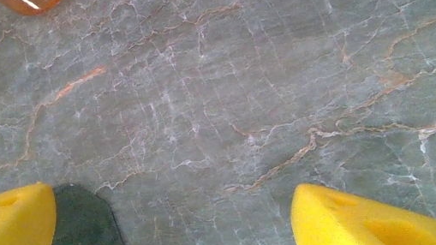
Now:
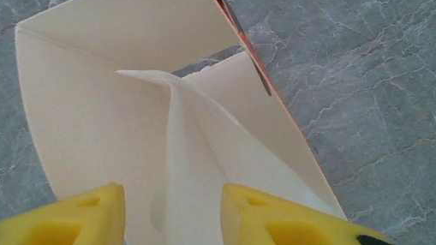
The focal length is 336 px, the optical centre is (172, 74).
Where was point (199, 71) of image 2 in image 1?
out of view
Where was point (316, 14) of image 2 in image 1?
out of view
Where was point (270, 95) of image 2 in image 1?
out of view
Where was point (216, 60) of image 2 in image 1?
out of view
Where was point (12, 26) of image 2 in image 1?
out of view
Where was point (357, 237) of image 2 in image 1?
on the gripper
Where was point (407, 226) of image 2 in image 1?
out of view
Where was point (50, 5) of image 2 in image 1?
out of view
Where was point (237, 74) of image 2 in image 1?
out of view
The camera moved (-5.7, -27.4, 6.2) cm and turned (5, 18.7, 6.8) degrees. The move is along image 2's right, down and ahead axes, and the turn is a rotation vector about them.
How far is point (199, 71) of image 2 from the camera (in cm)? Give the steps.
Match in image 1: out of view, so can't triangulate
Depth ≈ 20.1 cm
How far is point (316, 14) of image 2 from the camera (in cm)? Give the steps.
Match in image 1: out of view, so can't triangulate
Depth ≈ 19.8 cm
